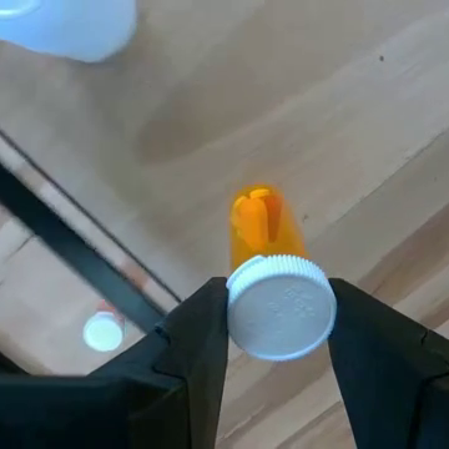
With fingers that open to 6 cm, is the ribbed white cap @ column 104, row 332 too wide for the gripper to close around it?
no
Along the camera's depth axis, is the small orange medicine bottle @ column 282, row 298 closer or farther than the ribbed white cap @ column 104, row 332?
closer
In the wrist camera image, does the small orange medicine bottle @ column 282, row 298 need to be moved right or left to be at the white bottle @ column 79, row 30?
left
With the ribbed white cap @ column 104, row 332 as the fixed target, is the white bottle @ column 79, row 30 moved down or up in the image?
down
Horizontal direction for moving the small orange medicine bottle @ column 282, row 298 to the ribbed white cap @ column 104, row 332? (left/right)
left
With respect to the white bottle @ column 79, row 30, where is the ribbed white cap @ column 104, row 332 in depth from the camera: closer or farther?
farther
